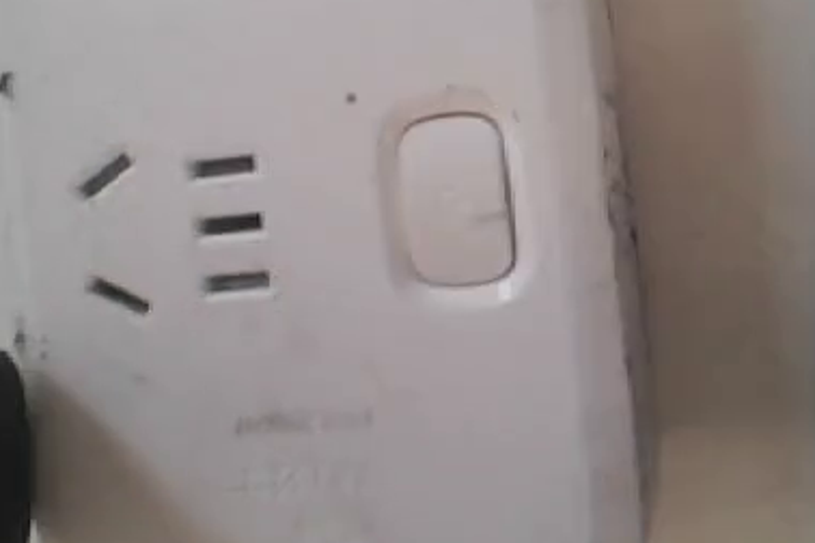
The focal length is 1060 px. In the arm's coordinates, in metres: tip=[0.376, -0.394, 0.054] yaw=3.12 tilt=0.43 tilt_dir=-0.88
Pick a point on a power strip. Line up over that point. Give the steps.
Power strip: pixel (302, 20)
Spot straight below the gripper: (440, 426)
Offset right in the picture ≈ -0.010 m
Offset up in the picture ≈ 0.045 m
Picture right, in the arm's axes = (cos(yaw), sin(yaw)) = (cos(3.12), sin(3.12)) = (-1.000, 0.022)
Picture up, in the arm's axes = (-sin(yaw), cos(yaw)) = (-0.022, -1.000)
Move = offset right × picture right + offset up × picture up = -0.010 × (-1.000, 0.022) + 0.045 × (-0.022, -1.000) = (0.009, -0.045) m
Target = tip + move = (0.376, -0.394) + (0.009, -0.045) = (0.385, -0.439) m
Length of the move = √(0.009² + (-0.045)²) = 0.046 m
Already lined up (within 0.02 m)? 0.046 ≥ 0.02, so no
